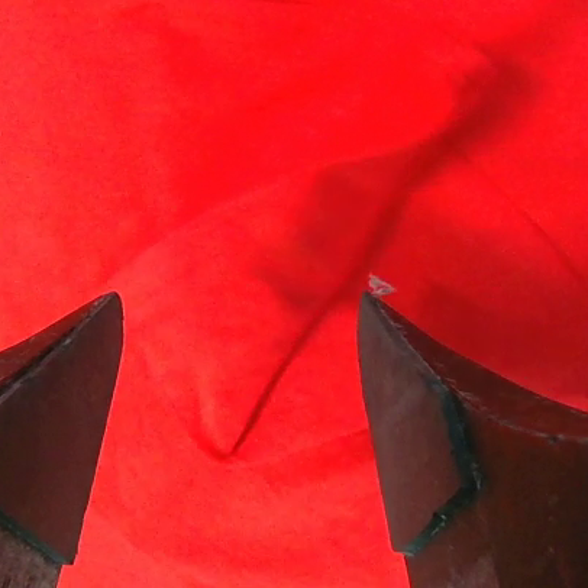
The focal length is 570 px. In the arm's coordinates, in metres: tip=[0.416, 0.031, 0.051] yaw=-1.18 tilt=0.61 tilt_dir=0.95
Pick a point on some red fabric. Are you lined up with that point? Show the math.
Red fabric: at (215, 109)
Going straight down, the gripper lands at: (279, 260)
Offset right in the picture ≈ -0.020 m
Offset up in the picture ≈ 0.045 m
Picture right, in the arm's axes = (cos(yaw), sin(yaw)) = (cos(-1.18), sin(-1.18)) = (0.381, -0.925)
Picture up, in the arm's axes = (-sin(yaw), cos(yaw)) = (0.925, 0.381)
Move = offset right * picture right + offset up * picture up = -0.020 * (0.381, -0.925) + 0.045 * (0.925, 0.381) = (0.034, 0.036) m
New position = tip + move = (0.416, 0.031) + (0.034, 0.036) = (0.450, 0.067) m
Length of the move = sqrt(0.034^2 + 0.036^2) = 0.050 m
Lined up (within 0.02 m)? 0.050 >= 0.02, so no
